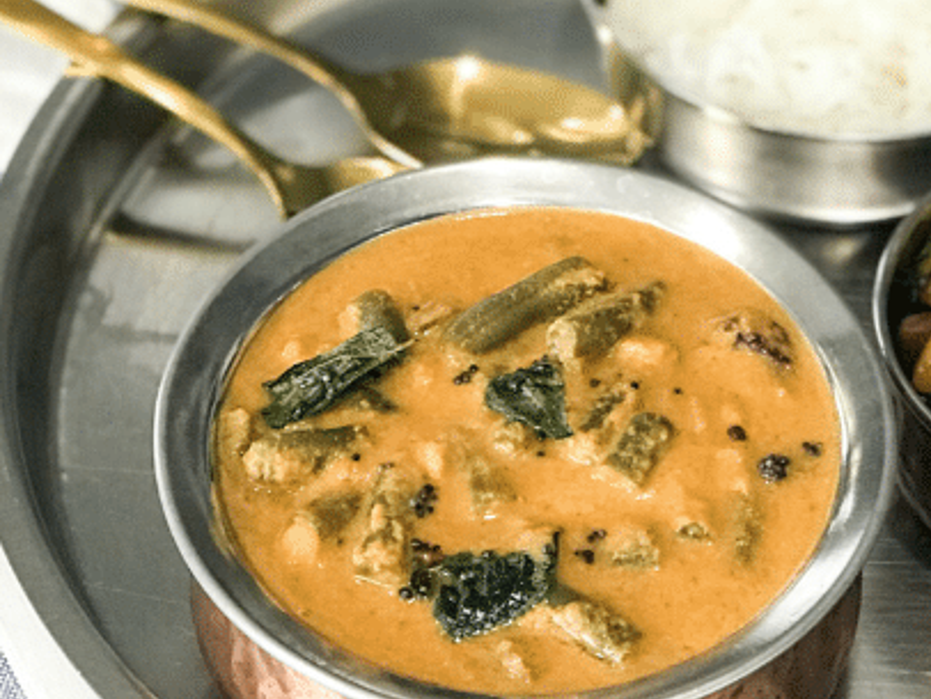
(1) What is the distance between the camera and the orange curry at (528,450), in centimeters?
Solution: 70.4
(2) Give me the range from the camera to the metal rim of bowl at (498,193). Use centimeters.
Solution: 77.0
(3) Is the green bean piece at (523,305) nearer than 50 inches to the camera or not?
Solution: yes
